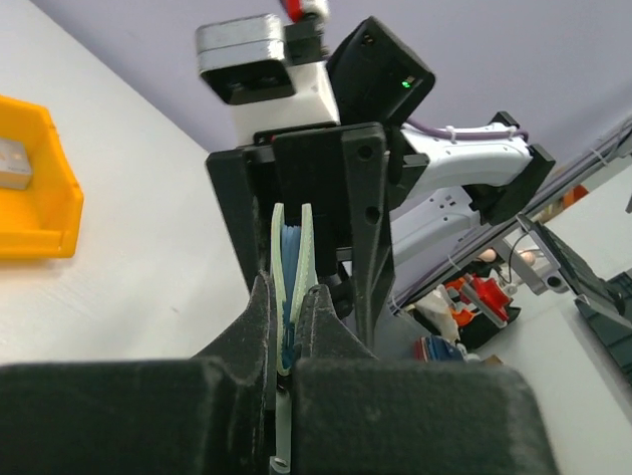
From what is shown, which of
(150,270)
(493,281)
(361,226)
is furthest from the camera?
(493,281)

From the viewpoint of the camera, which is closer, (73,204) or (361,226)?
(361,226)

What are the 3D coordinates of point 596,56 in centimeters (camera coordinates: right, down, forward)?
(47.5, -30.6, 65.9)

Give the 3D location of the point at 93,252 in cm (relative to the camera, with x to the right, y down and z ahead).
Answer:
(-26.7, 1.8, 47.0)

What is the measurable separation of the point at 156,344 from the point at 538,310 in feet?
9.77

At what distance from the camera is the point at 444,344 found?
869 millimetres

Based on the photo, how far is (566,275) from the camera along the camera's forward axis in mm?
627

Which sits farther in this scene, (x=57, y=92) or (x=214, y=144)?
(x=214, y=144)

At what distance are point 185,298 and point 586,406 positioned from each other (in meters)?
2.41

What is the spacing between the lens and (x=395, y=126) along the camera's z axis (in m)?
0.31

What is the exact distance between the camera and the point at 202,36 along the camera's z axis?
179 millimetres

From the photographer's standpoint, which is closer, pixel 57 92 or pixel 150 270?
pixel 150 270

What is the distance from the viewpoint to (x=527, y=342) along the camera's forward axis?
8.759ft

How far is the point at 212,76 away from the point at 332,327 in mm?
141

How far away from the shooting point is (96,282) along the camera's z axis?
0.45 m

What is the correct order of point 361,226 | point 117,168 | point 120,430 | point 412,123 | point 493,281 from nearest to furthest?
1. point 120,430
2. point 361,226
3. point 412,123
4. point 117,168
5. point 493,281

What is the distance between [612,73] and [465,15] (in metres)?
0.27

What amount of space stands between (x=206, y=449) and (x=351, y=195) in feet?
0.58

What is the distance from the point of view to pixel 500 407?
0.03m

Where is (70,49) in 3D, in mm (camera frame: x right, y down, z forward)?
(-442, -338, 707)

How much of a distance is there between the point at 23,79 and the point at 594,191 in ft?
12.02

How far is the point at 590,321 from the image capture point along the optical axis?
2358mm

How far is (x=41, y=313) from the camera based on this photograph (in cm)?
38.5
